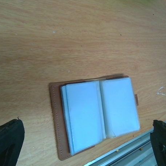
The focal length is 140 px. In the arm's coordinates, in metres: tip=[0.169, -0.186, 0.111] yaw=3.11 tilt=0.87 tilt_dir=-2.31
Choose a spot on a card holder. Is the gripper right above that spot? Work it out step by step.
Card holder: at (98, 115)
Spot straight below the gripper: (36, 115)
Error right in the picture: about 0.093 m
Error up in the picture: about -0.003 m
Picture right, in the arm's axes = (cos(yaw), sin(yaw)) = (cos(3.11), sin(3.11)) = (-1.000, 0.032)
Picture up, in the arm's axes = (-sin(yaw), cos(yaw)) = (-0.032, -1.000)
Move = error right * picture right + error up * picture up = 0.093 * (-1.000, 0.032) + (-0.003) * (-0.032, -1.000) = (-0.093, 0.006) m
Goal = tip + move = (0.169, -0.186) + (-0.093, 0.006) = (0.076, -0.180) m
Distance to move = sqrt((-0.093)^2 + 0.006^2) = 0.093 m
Lined up (within 0.02 m)? 0.093 >= 0.02, so no
